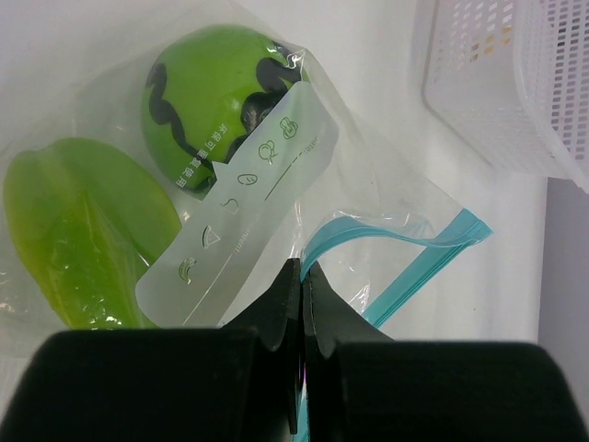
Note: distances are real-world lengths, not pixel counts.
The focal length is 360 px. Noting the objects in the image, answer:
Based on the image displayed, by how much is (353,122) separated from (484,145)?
19.5 cm

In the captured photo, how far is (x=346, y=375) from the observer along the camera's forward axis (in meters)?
0.03

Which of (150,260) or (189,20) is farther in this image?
(189,20)

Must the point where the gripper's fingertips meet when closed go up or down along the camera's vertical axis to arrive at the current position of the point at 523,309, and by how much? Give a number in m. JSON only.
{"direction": "down", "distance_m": 0.116}

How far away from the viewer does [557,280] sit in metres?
0.61

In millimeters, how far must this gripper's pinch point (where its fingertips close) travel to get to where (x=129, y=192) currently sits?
79

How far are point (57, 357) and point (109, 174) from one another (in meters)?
0.13

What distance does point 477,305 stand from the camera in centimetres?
44.1

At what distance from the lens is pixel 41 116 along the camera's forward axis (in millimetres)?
159

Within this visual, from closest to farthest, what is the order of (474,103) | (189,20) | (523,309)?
(189,20) < (474,103) < (523,309)

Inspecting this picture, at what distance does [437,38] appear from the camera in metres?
0.36

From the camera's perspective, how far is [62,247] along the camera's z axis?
0.438 ft

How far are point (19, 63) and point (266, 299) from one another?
0.506 feet

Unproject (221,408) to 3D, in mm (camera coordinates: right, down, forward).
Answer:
(-7, 16, 31)

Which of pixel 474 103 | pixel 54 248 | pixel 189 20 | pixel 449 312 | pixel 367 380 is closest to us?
pixel 367 380

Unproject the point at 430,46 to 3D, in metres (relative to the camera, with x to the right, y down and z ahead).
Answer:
(0.136, -0.181, 0.369)

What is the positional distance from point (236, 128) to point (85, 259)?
77 mm

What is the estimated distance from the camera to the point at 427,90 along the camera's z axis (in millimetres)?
356

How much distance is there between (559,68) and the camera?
474 mm

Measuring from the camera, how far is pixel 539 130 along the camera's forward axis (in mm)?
298

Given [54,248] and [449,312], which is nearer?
[54,248]

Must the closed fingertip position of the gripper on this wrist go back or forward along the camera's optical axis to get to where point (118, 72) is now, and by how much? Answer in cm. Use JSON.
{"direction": "forward", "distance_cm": 3.0}

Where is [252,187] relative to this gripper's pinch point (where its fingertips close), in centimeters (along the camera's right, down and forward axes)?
(-2.1, -3.4, 0.2)

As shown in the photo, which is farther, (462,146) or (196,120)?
(462,146)

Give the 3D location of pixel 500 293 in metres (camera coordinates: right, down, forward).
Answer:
(0.275, 0.098, 0.487)

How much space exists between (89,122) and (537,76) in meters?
0.55

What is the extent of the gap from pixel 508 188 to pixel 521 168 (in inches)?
3.73
